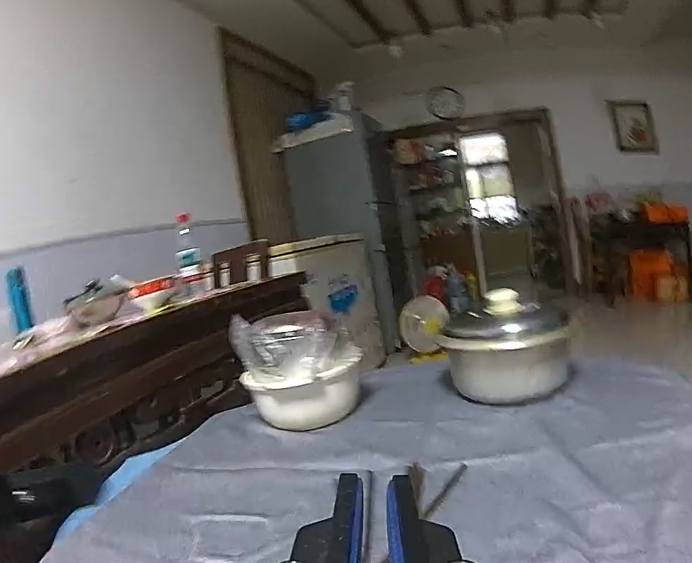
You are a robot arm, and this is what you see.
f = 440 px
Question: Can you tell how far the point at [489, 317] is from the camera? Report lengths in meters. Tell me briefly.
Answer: The depth of the point at [489, 317] is 0.59m.

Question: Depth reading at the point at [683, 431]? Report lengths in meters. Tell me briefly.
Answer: The point at [683, 431] is at a depth of 0.36m.

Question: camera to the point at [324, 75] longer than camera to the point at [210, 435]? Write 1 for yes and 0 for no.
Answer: 1

